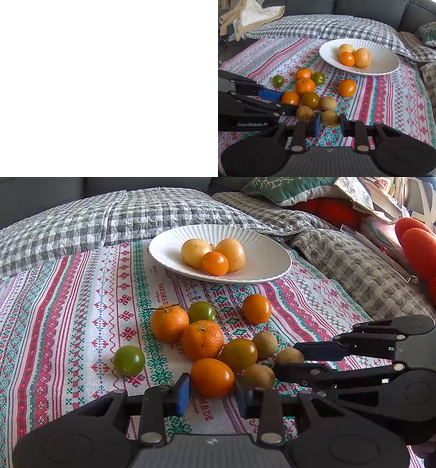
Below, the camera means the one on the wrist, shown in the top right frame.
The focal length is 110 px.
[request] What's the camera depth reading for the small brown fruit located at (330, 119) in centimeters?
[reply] 13.6 centimeters
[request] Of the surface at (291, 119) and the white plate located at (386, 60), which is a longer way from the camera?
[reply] the white plate located at (386, 60)
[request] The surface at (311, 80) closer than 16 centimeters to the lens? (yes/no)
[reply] no
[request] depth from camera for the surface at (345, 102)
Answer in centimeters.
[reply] 19.9 centimeters
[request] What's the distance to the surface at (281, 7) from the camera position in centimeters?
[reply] 90.8 centimeters
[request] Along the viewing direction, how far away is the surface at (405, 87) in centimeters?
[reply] 22.1 centimeters
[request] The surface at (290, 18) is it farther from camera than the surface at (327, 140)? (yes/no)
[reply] yes
